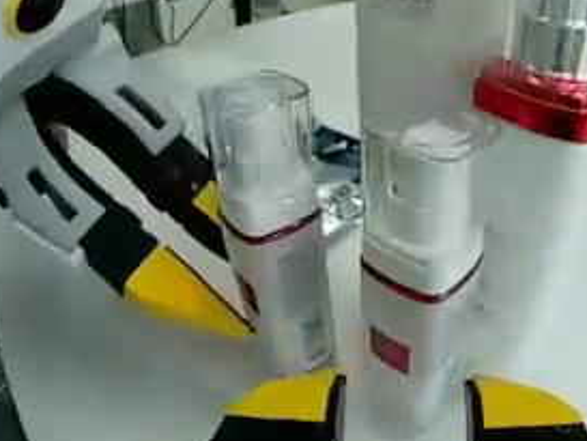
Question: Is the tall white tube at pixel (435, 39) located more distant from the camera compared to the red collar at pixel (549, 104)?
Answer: Yes

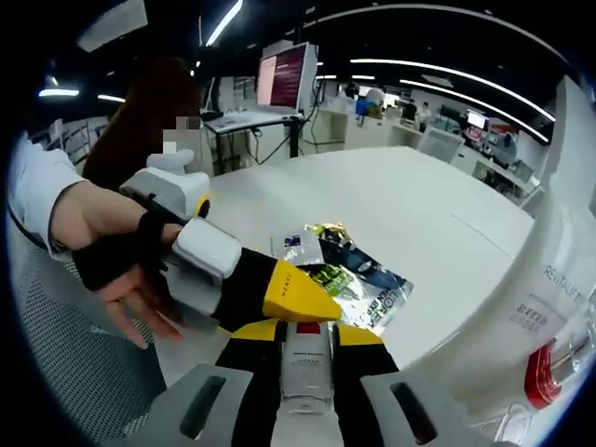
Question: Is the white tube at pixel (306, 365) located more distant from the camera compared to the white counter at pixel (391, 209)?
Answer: No

